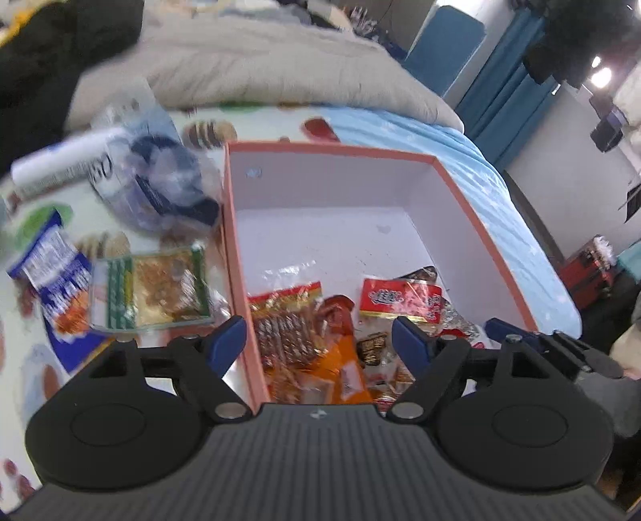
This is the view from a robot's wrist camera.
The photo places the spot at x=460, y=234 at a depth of 38.0 cm.
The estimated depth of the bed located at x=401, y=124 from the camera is 65.5 cm.
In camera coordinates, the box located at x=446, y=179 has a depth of 39.2 cm.
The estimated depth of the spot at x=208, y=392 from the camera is 6.5 cm.
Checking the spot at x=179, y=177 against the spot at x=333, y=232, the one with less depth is the spot at x=179, y=177.
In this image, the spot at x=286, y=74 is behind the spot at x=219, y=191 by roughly 22.6 cm.
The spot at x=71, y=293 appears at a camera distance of 24.9 cm.
